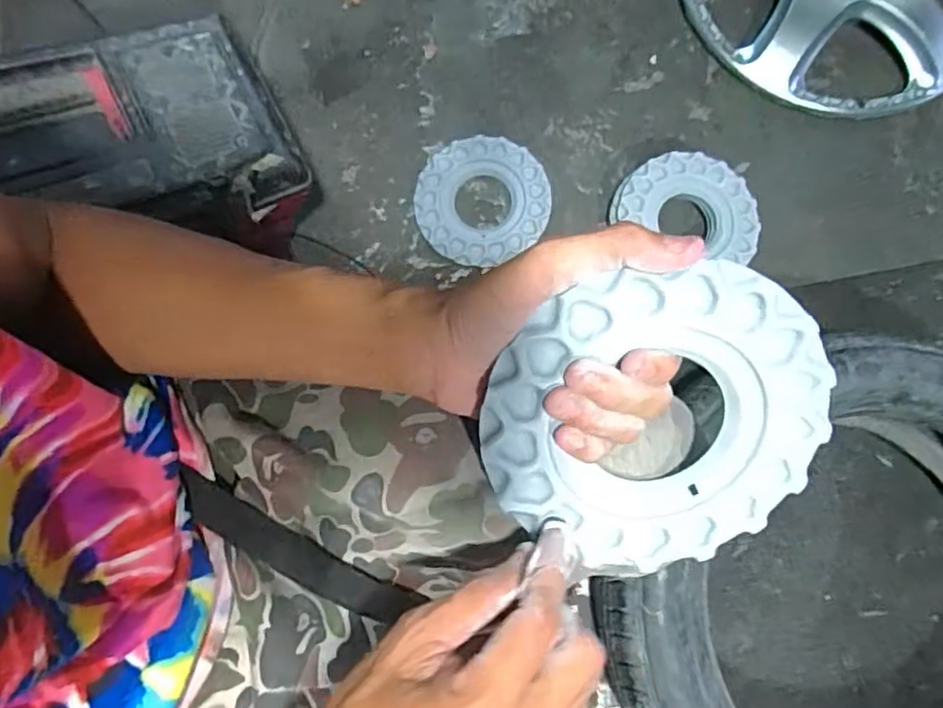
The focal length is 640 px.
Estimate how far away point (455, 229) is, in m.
0.80
